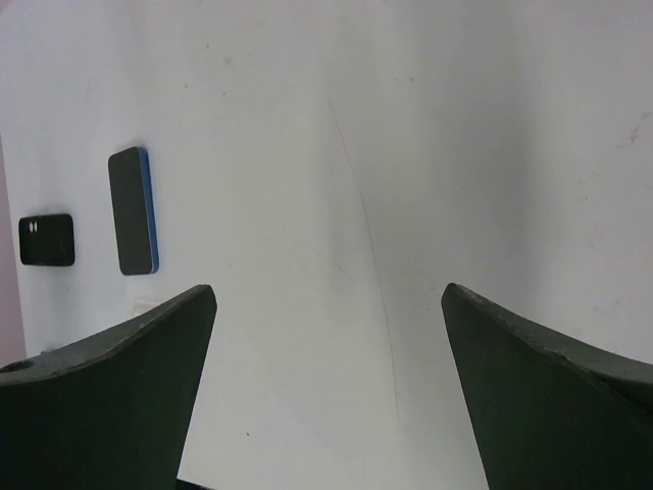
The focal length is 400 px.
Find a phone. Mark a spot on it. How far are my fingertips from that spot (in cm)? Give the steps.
Where the fingertips would meet: at (327, 293), depth ≈ 14.9 cm
Phone: at (133, 211), depth ≈ 46.4 cm
Ahead = object depth − fingertip depth = 46.4 − 14.9 = 31.5 cm
Right of the fingertips ≈ -23.1 cm
Down from the fingertips ≈ -5.9 cm
Total distance = √(ahead² + right² + down²) = √(31.5² + (-23.1)² + (-5.9)²) = 39.5 cm
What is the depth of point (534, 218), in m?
0.244
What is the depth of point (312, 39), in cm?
32.3
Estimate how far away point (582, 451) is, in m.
0.069
